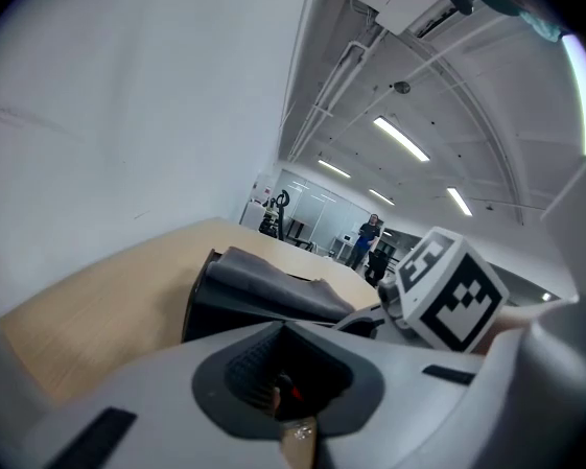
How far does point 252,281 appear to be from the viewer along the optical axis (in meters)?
0.225

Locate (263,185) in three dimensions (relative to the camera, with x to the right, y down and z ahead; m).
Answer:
(-0.393, -0.678, 2.098)

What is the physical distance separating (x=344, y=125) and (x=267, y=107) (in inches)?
119.32

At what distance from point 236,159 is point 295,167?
4035mm

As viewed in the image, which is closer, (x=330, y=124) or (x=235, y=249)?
(x=235, y=249)

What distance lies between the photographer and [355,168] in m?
4.689

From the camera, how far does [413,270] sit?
0.099 metres

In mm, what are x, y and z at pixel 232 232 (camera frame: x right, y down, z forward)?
(-298, -13, 742)

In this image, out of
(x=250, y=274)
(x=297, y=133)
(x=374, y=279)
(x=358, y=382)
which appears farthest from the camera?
(x=297, y=133)

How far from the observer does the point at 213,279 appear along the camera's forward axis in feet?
0.665

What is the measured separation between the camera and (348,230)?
487.5 cm

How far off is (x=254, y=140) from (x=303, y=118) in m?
2.370

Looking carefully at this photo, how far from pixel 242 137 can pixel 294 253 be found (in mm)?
764

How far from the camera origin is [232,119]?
1.996ft

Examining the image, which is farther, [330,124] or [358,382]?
[330,124]

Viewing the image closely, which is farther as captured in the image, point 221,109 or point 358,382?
point 221,109

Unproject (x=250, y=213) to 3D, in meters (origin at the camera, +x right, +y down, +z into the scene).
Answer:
(-0.570, -0.285, 2.053)

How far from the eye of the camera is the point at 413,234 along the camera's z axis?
14.636 feet

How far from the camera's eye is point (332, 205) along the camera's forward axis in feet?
15.817

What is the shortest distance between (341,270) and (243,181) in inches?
45.44

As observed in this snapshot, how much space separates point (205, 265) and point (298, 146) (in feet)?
13.671

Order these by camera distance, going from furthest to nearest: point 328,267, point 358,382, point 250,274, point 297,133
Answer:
point 297,133 > point 328,267 > point 250,274 > point 358,382

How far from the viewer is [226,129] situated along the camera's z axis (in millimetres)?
598
